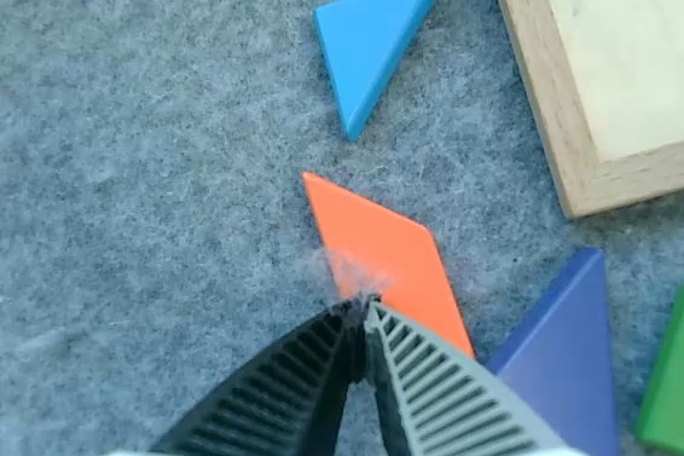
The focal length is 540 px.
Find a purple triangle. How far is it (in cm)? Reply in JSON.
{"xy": [554, 358], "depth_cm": 11.6}
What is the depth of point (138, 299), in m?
0.15
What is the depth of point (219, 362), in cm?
14.2
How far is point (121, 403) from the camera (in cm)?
14.5
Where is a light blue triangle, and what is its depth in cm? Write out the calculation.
Position in the image: (366, 30)
Edge pixels: (316, 9), (402, 56)
Size in the image = √((402 − 316)² + (56 − 9)²) = 98 px
Actual size ≈ 2.5 cm
Distance from the camera = focal length × actual size / size in the image = 540 × 2.5 / 98 = 13.8 cm
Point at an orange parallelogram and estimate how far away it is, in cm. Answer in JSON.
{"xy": [371, 240], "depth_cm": 12.8}
